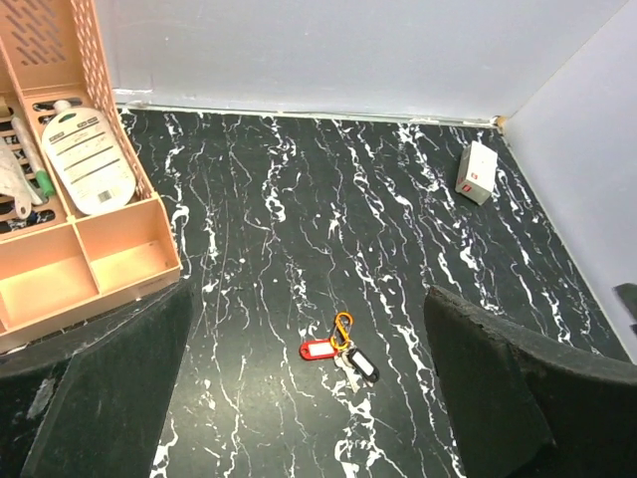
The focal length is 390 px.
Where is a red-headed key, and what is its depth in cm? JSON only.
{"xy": [317, 349], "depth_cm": 46.6}
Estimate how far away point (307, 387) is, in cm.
44.3
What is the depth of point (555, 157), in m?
0.772
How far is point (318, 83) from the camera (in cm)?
64.7
